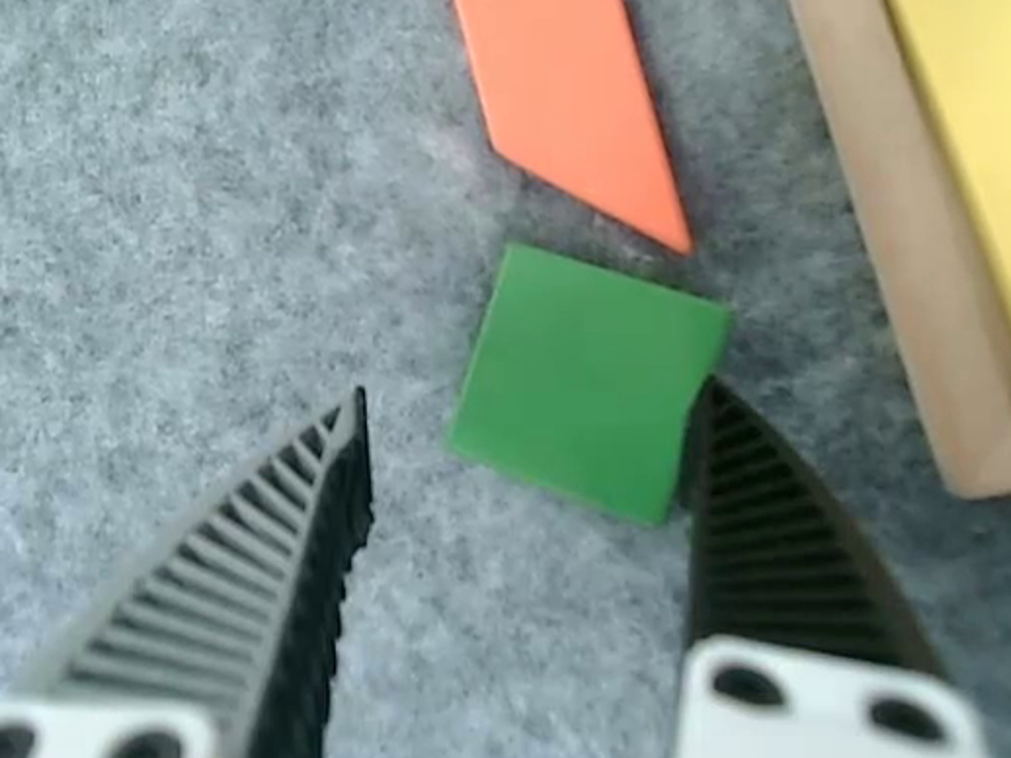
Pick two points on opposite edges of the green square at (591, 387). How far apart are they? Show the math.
True span ≈ 3.5 cm
Endpoints: (559, 493), (625, 276)
Span in pixels = √((625 − 559)² + (493 − 276)²) = 227 px
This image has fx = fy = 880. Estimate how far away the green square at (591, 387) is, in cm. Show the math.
Depth = focal length × true span / span in pixels = 880 × 3.5 / 227 = 13.6 cm
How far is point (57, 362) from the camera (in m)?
0.172
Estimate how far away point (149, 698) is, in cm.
7.5
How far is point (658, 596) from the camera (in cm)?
14.1
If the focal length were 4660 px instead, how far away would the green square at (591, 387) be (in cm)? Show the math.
Depth = focal length × true span / span in pixels = 4660 × 3.5 / 227 = 71.9 cm
